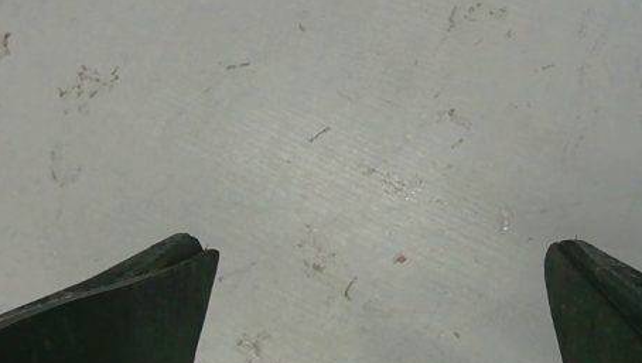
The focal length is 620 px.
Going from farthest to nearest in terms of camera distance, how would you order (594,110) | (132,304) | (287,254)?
1. (287,254)
2. (594,110)
3. (132,304)

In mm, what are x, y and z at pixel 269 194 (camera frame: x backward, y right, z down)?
(-314, -25, 6)

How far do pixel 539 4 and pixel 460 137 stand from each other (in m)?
0.08

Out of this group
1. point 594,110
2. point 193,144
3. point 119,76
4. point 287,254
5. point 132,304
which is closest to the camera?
point 132,304

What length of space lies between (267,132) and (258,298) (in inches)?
3.31

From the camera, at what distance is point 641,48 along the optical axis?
0.27m

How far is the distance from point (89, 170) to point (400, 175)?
17.1cm

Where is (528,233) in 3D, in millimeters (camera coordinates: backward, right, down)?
(-273, 95, 24)

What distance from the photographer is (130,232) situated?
0.33 meters

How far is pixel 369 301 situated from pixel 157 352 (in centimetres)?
17.8

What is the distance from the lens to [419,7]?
0.31 m

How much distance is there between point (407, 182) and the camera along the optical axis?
0.964 feet

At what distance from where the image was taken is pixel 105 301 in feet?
0.34

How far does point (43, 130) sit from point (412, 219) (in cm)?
21.6

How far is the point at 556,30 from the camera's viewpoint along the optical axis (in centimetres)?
28.6

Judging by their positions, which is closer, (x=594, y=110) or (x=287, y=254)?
(x=594, y=110)

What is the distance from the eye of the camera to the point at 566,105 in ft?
0.91

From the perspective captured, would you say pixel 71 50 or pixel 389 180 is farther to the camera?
pixel 71 50

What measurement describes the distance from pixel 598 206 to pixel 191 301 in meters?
0.20

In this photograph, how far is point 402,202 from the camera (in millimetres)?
293

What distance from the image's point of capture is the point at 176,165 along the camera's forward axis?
0.33 meters

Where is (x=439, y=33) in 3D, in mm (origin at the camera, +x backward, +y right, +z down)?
(-303, 60, -75)

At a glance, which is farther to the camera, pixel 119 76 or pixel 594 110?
pixel 119 76
